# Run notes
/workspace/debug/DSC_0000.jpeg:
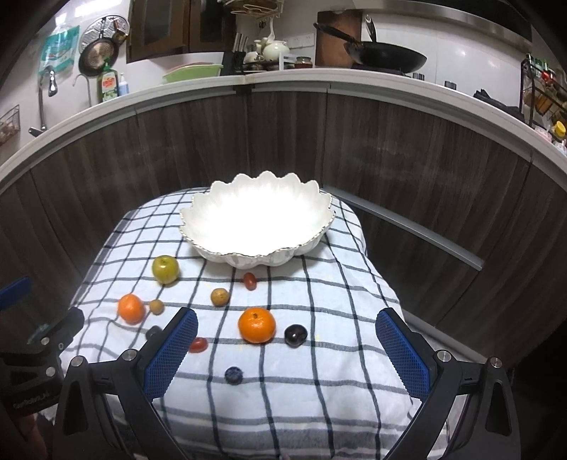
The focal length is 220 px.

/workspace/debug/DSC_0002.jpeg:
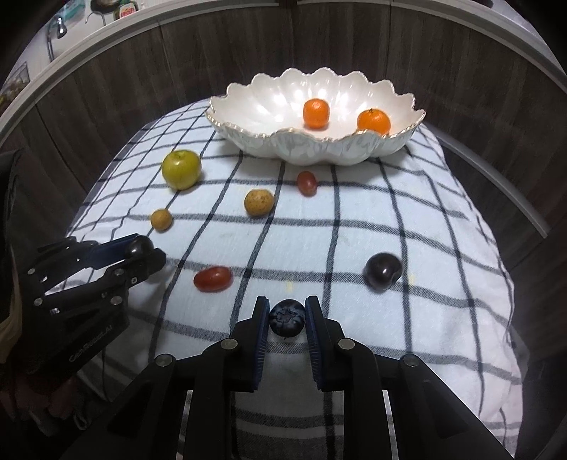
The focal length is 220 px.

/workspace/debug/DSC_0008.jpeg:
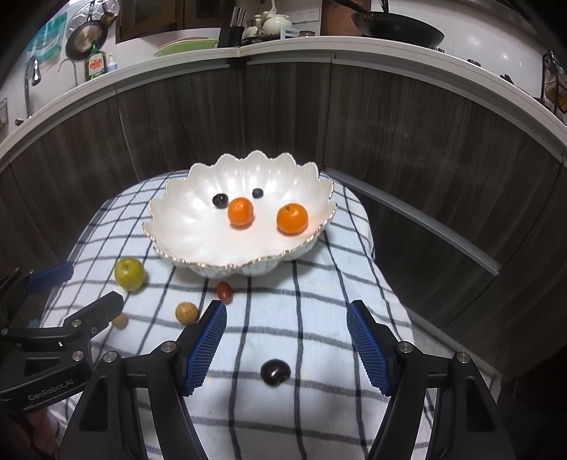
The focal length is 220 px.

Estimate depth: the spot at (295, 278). About 10.9 inches
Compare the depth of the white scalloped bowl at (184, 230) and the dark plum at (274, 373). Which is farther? The white scalloped bowl
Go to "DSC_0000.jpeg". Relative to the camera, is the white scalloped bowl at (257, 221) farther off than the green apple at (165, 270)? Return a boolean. True
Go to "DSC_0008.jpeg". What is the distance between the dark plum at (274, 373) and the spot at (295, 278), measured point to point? About 5.1 inches
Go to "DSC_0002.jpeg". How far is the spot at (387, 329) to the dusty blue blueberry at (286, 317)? About 3.0 inches
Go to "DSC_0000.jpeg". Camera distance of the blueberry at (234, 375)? About 8.1 inches
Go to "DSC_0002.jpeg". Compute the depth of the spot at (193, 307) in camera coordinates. About 6.0 inches
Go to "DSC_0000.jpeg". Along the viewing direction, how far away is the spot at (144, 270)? About 13.5 inches
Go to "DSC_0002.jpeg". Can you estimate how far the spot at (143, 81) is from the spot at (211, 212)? About 21.4 inches
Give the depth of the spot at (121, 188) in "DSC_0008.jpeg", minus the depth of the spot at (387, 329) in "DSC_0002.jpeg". 15.5 inches
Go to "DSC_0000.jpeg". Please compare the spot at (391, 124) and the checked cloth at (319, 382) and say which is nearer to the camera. The checked cloth at (319, 382)
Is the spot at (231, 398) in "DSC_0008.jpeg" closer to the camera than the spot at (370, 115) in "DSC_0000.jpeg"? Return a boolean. True
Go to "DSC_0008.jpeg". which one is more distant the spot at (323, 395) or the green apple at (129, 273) The green apple at (129, 273)
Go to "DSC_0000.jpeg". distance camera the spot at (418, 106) About 14.7 inches
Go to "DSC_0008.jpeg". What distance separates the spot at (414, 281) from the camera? About 22.8 inches
